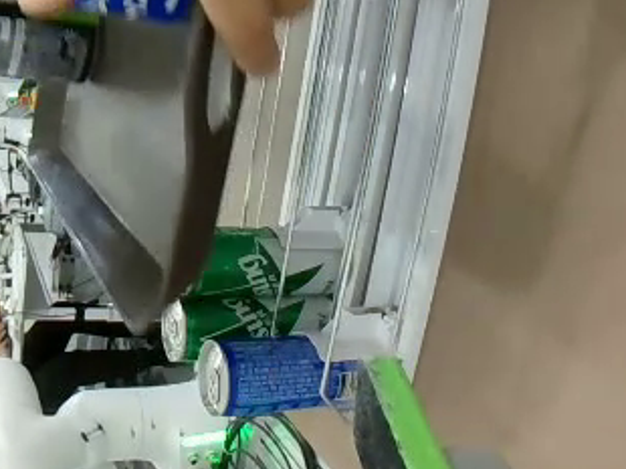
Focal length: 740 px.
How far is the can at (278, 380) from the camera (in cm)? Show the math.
Actual size ≈ 4.9 cm
Edge pixels: (276, 339), (280, 411)
Size in pixels = √((280 − 276)² + (411 − 339)²) = 72 px
Distance from the camera = focal length × actual size ÷ size in pixels = 740 × 4.9 ÷ 72 = 50.4 cm
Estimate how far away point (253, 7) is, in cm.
26.9
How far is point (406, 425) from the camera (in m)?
0.117
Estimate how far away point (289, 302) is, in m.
0.558
